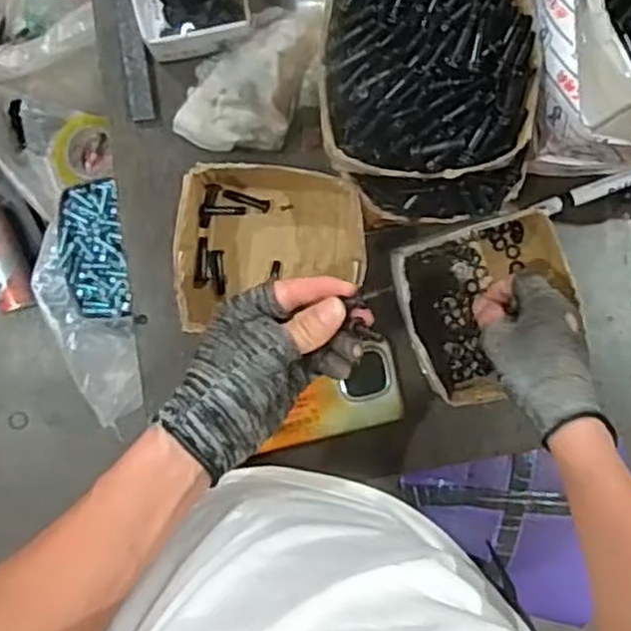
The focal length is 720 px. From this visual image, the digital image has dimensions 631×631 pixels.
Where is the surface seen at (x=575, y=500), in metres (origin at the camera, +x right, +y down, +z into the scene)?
(0.165, 0.115, 0.457)

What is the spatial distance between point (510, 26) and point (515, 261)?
237 millimetres

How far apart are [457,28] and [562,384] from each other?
25.4 cm

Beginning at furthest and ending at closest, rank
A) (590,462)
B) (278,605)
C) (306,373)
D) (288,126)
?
(288,126)
(306,373)
(590,462)
(278,605)

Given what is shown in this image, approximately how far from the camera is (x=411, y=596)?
428 millimetres

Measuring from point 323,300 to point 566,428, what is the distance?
0.181 m

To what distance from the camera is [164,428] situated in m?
0.445

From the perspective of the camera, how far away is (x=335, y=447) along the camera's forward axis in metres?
0.664

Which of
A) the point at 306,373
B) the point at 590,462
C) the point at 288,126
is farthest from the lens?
the point at 288,126

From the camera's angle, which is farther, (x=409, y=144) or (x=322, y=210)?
(x=322, y=210)

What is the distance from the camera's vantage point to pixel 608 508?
430mm

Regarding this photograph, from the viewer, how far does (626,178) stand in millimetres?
630

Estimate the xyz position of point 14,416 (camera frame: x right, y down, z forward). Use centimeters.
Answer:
(-49.8, 16.0, 130.7)

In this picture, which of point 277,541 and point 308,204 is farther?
point 308,204

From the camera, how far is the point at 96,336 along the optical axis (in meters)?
1.002

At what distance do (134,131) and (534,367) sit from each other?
39.0 centimetres

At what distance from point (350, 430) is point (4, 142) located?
0.846 metres

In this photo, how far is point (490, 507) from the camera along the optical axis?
3.322ft

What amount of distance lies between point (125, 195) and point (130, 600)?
33.0 cm

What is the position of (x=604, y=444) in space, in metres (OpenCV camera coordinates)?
(0.189, 0.083, 0.468)

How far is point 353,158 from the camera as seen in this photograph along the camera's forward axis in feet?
1.618

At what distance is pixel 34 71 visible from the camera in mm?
803
